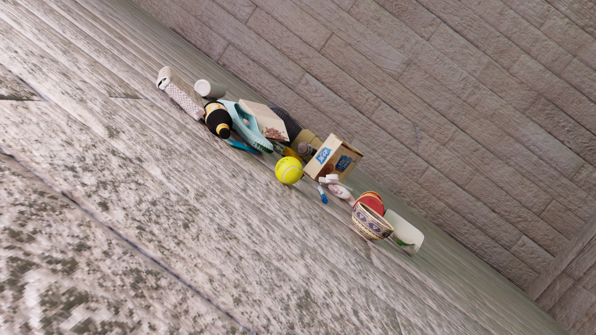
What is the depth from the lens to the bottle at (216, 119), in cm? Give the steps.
Edges: (208, 102), (227, 138)
Real span across the line of sight: about 9.5 cm
Span in pixels = sqrt((227 - 208)^2 + (138 - 102)^2) = 41 px
Focal length: about 430 px
Depth = focal length * real span / span in pixels = 430 * 9.5 / 41 = 99.6 cm
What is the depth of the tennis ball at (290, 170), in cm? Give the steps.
Edges: (274, 170), (303, 170)
Real span across the line of sight: about 6.7 cm
Span in pixels = 303 - 274 = 29 px
Depth = focal length * real span / span in pixels = 430 * 6.7 / 29 = 99.3 cm
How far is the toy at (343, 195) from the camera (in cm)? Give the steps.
Edges: (328, 184), (355, 202)
Real span across the line of sight: about 10.1 cm
Span in pixels = sqrt((355 - 328)^2 + (202 - 184)^2) = 32 px
Depth = focal length * real span / span in pixels = 430 * 10.1 / 32 = 135.7 cm
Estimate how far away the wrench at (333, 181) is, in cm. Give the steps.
Edges: (318, 181), (352, 189)
Real span across the line of sight: about 11.7 cm
Span in pixels = sqrt((352 - 318)^2 + (189 - 181)^2) = 35 px
Depth = focal length * real span / span in pixels = 430 * 11.7 / 35 = 143.7 cm
